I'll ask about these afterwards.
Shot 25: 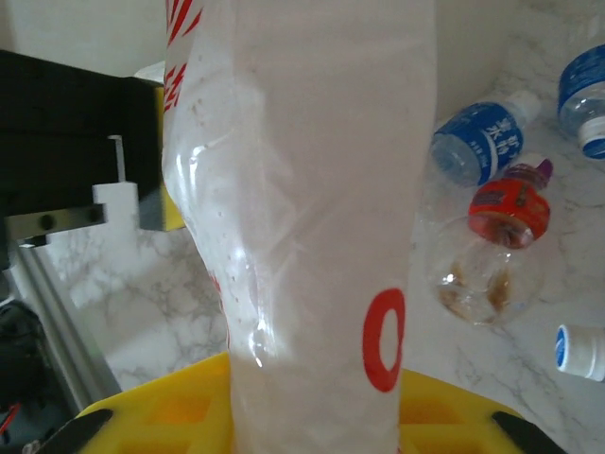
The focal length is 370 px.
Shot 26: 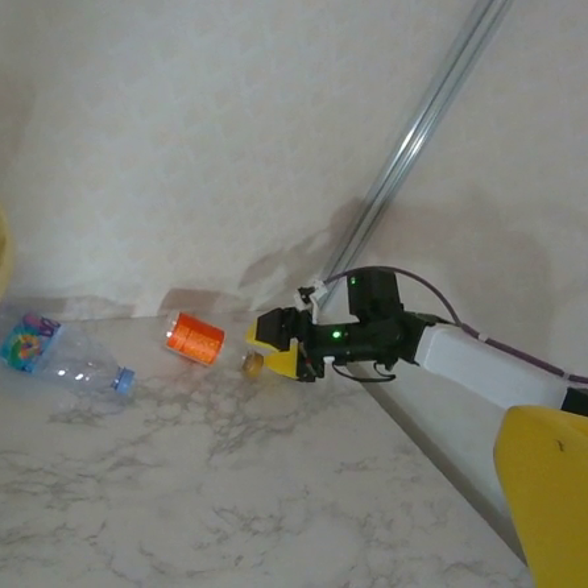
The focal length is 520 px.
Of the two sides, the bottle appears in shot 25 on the right.
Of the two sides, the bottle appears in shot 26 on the left.
